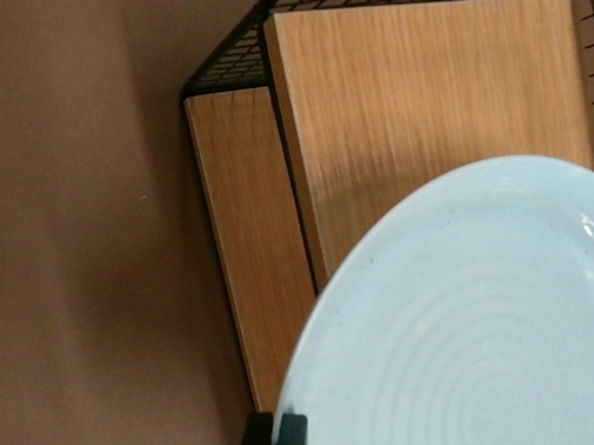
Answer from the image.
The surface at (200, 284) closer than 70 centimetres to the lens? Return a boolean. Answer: True
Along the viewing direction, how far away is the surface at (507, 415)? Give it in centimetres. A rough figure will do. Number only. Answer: 18
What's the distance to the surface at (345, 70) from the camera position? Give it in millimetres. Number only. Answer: 201
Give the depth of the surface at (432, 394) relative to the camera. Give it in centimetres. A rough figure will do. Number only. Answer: 17
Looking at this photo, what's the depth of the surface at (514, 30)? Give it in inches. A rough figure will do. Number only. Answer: 9
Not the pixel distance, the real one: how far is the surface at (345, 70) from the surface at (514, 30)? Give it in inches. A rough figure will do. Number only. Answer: 3
